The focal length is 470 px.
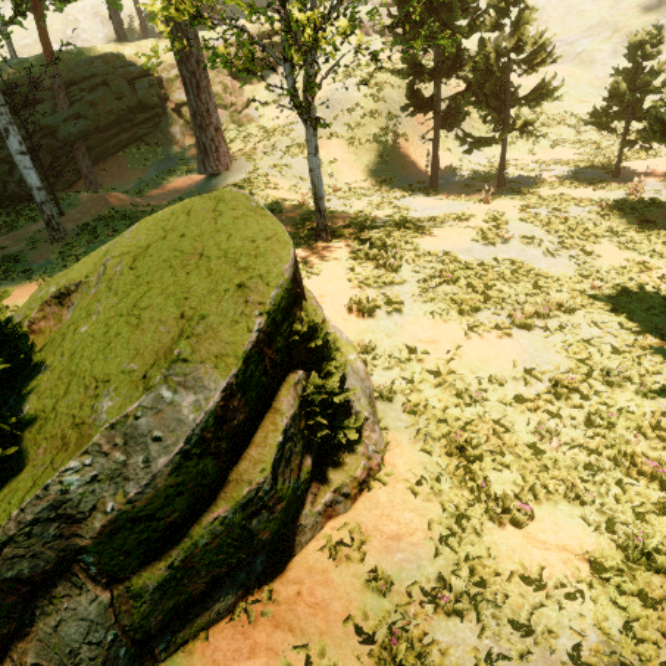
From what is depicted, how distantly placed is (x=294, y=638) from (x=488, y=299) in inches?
379

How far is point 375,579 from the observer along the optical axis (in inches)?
287

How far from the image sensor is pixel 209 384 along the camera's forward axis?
540cm

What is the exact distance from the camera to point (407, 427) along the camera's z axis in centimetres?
986

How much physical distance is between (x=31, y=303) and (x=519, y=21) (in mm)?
23657

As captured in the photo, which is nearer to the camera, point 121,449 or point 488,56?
point 121,449

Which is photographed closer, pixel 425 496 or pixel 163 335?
pixel 163 335

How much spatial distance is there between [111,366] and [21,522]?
1922mm

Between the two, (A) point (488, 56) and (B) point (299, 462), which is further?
(A) point (488, 56)

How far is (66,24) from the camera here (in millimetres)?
50345

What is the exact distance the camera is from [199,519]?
18.9 ft

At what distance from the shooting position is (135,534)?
522 centimetres

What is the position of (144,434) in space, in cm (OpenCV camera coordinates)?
(-209, 112, 499)

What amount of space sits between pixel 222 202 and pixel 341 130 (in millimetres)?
22623

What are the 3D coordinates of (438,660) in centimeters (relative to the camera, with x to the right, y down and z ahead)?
(139, 439, 632)

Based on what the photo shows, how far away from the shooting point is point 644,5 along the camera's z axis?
4238 centimetres

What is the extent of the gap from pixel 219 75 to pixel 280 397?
118ft

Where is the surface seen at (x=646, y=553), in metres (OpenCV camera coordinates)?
(4.62, 3.30, 7.38)

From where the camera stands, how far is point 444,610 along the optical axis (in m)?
6.80

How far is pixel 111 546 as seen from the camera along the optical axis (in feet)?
16.9

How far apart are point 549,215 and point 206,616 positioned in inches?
725

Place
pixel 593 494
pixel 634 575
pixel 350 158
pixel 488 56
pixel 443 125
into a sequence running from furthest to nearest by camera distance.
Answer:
pixel 350 158 > pixel 443 125 > pixel 488 56 > pixel 593 494 > pixel 634 575

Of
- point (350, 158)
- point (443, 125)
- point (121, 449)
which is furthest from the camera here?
point (350, 158)
